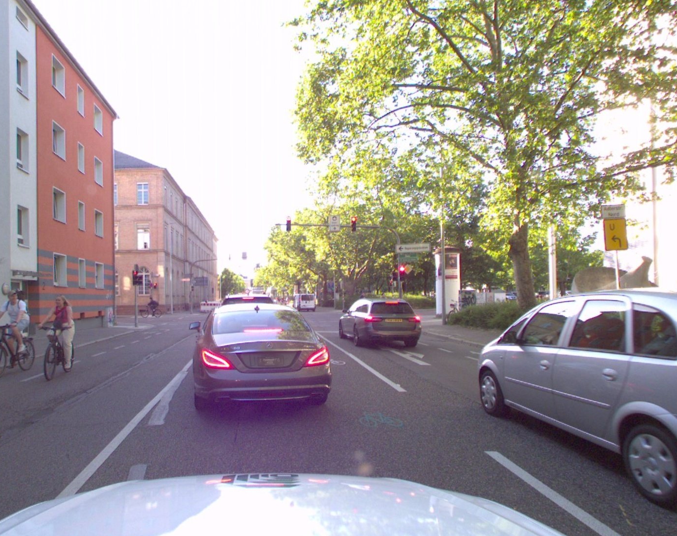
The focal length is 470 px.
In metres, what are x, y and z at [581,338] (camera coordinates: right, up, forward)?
(2.18, -0.66, 4.89)

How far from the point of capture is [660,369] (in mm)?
3938

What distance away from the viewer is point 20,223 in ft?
51.7

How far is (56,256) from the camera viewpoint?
1872 centimetres

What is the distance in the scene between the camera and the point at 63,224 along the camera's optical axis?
743 inches

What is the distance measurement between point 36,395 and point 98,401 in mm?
1398

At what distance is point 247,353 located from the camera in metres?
5.59

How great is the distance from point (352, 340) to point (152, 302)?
30.6 m

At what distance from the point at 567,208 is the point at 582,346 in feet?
59.7

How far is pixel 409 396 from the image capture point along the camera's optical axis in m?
7.38

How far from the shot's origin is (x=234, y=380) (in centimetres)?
546

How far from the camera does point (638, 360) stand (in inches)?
163

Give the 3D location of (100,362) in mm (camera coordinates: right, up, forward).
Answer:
(-6043, -2338, 10953)

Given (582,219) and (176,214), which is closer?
(582,219)

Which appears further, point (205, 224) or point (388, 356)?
point (205, 224)

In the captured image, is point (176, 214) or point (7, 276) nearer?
point (7, 276)

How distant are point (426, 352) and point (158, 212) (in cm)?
3566

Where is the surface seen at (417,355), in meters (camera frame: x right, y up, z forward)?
(1.89, -2.23, 12.67)

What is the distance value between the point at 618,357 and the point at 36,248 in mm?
18429

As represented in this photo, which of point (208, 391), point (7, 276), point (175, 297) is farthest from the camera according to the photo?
point (175, 297)

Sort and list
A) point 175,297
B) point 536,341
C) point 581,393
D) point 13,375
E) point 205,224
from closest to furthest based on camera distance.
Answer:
point 581,393, point 536,341, point 13,375, point 175,297, point 205,224

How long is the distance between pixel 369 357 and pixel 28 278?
12.9 meters

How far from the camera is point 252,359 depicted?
5.65 metres
